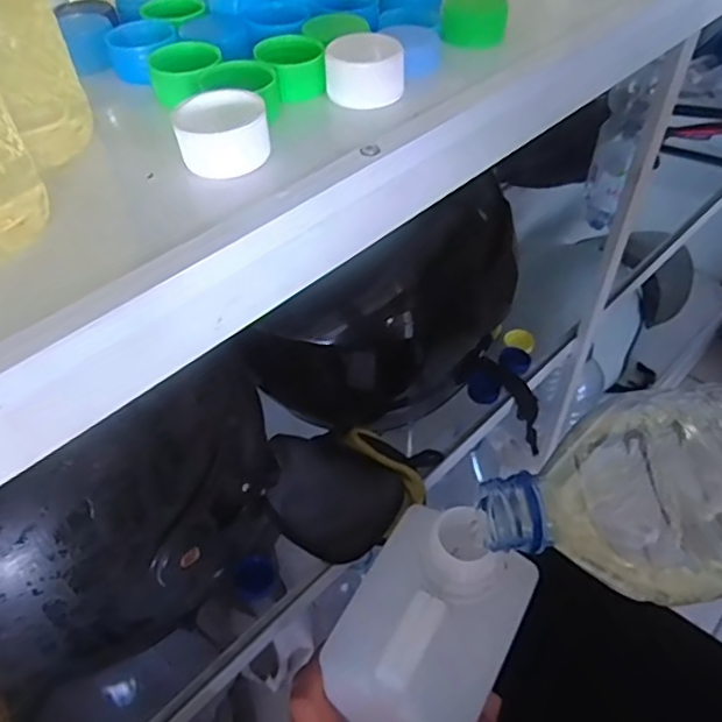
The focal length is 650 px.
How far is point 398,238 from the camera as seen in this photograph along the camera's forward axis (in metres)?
0.54

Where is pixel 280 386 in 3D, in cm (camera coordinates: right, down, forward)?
(-7.0, 2.2, 55.8)

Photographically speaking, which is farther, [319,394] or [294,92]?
[319,394]

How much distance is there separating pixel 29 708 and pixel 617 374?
93.2 centimetres

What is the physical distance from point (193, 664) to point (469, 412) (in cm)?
43.0

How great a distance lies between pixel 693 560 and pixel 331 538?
317 millimetres

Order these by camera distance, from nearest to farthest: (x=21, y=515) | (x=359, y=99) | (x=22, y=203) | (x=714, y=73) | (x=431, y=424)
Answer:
(x=22, y=203) < (x=359, y=99) < (x=21, y=515) < (x=431, y=424) < (x=714, y=73)

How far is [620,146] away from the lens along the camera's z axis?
2.400 feet

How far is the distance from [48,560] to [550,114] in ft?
1.17

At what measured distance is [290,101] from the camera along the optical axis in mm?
282

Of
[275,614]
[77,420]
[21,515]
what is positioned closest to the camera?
[77,420]

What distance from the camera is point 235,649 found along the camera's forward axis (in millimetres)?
492

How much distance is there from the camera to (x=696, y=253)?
1268 millimetres

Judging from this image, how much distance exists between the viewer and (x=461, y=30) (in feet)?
1.04

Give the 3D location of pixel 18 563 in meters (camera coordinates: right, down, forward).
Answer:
(-0.181, 0.107, 0.343)

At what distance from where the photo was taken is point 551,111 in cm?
34.3

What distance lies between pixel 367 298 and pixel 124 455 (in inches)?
9.17

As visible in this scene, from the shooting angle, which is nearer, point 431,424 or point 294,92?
point 294,92

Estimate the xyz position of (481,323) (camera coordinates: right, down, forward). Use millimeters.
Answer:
(98, -31, 529)

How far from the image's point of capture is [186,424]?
0.41 meters

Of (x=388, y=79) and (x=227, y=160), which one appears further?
(x=388, y=79)

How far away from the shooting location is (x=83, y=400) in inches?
7.98

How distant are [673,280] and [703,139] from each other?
237 mm
